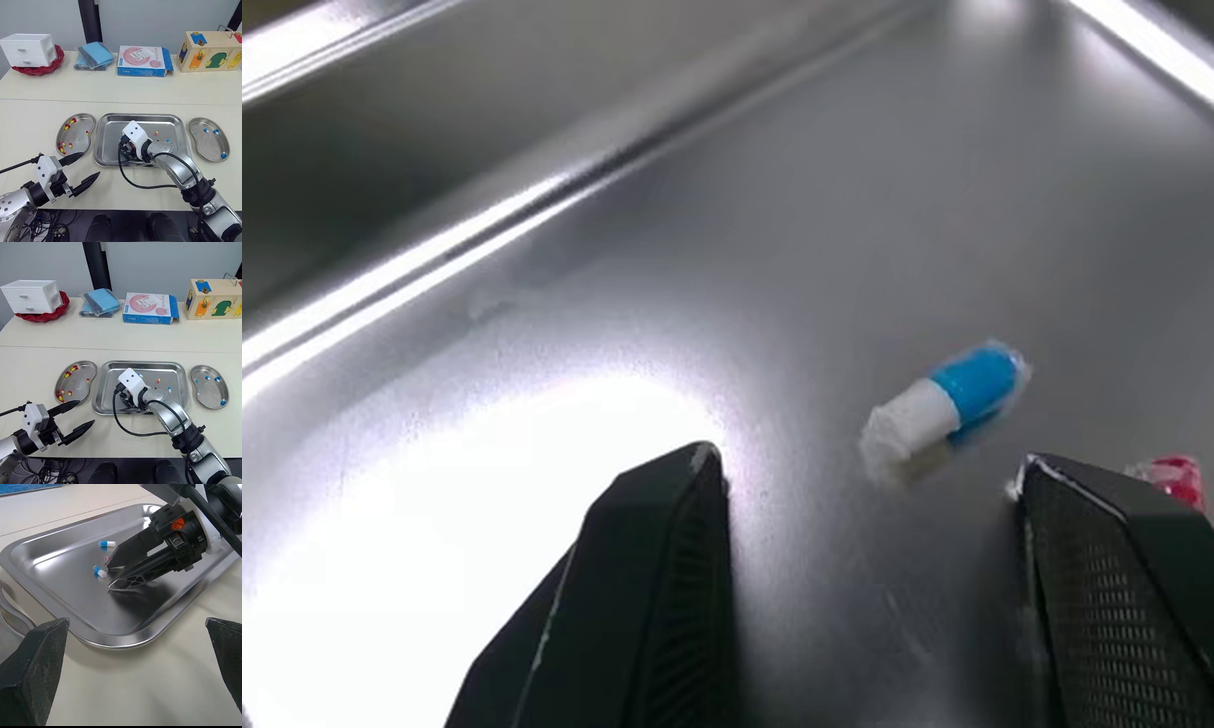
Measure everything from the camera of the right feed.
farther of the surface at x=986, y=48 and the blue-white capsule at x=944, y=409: the surface at x=986, y=48
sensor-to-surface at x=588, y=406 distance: 10.9 cm
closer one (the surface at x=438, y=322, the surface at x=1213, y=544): the surface at x=1213, y=544
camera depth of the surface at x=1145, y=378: 10.9 cm
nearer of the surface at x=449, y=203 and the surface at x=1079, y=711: the surface at x=1079, y=711
